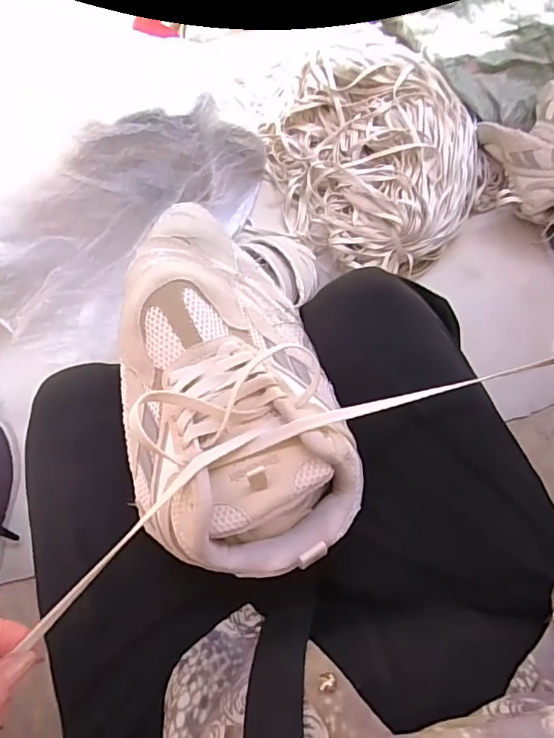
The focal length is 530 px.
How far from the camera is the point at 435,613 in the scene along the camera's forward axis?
30.1cm

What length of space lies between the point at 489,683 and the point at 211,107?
67.9 centimetres

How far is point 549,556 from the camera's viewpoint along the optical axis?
327mm

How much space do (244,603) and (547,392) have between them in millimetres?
598

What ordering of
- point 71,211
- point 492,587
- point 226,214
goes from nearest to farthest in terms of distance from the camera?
point 492,587
point 71,211
point 226,214

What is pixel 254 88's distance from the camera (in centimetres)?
93.8

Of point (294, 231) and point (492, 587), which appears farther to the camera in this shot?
point (294, 231)

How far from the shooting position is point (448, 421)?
1.178 ft

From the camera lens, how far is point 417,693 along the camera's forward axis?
0.256 meters

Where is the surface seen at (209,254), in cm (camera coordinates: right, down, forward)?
(-5.5, -9.5, 43.6)

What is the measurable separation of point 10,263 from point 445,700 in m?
0.593

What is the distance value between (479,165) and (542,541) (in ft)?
2.257

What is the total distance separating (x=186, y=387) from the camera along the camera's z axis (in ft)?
1.057

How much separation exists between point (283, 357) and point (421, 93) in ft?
2.129

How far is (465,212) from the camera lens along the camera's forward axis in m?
0.830

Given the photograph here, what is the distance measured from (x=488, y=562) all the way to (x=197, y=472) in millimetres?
183

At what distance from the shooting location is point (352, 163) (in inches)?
32.07

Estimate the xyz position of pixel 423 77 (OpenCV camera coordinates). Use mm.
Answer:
(232, -462, 835)

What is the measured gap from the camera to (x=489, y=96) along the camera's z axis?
2.902 feet

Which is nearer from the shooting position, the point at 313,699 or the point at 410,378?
the point at 313,699

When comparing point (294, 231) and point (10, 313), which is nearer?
point (10, 313)

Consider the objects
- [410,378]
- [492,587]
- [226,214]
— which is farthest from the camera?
[226,214]

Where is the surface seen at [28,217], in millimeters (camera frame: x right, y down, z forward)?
(-287, -176, 610)
